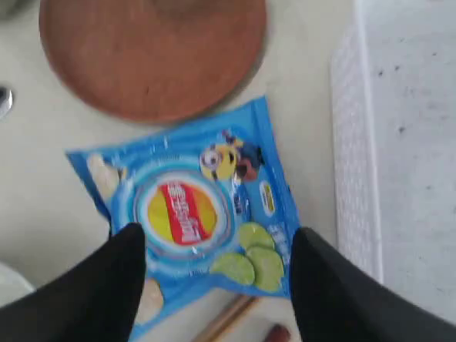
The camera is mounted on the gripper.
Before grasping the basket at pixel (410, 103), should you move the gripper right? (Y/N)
Y

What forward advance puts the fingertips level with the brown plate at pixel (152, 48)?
7.0 inches

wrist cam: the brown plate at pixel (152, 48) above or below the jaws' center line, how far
up by 2.0 inches

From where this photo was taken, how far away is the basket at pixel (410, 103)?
10.0 inches

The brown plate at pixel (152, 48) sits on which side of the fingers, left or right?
left

